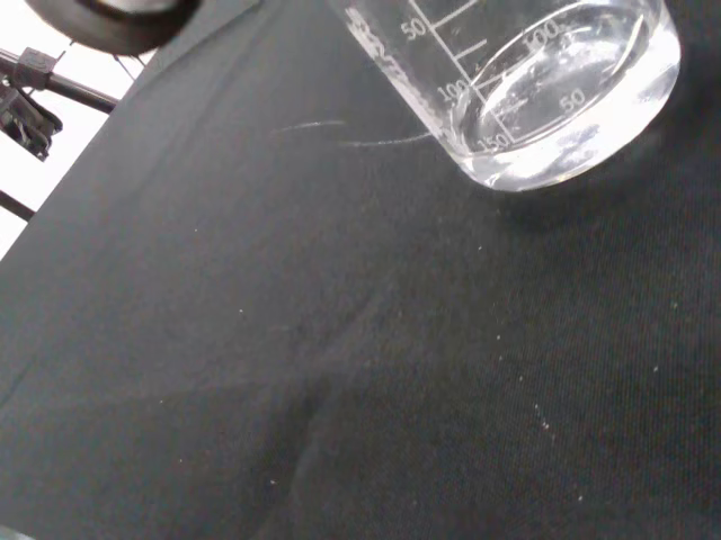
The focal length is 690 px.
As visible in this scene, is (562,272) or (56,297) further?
(56,297)

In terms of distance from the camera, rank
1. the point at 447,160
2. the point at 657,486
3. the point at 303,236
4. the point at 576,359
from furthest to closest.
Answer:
the point at 303,236 → the point at 447,160 → the point at 576,359 → the point at 657,486

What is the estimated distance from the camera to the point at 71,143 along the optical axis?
11.695 feet

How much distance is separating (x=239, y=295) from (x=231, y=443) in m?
0.070

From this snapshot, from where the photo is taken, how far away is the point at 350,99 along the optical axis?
300 mm

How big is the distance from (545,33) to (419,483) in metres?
0.102

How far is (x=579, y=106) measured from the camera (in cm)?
16.4

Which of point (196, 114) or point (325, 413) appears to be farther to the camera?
point (196, 114)

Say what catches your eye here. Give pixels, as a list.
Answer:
- beaker [541,102]

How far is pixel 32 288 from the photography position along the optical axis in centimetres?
45.7

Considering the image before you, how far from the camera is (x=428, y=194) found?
8.35 inches

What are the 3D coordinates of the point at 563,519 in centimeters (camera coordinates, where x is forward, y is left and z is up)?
(11.9, -3.4, -4.3)

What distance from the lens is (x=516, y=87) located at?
16.2 centimetres

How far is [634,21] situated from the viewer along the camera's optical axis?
16.2 centimetres

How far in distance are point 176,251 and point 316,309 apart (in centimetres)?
13.6

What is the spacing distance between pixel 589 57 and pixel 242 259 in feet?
0.514

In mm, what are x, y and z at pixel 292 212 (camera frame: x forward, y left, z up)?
(269, 28, 23)

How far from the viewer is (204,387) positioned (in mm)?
228
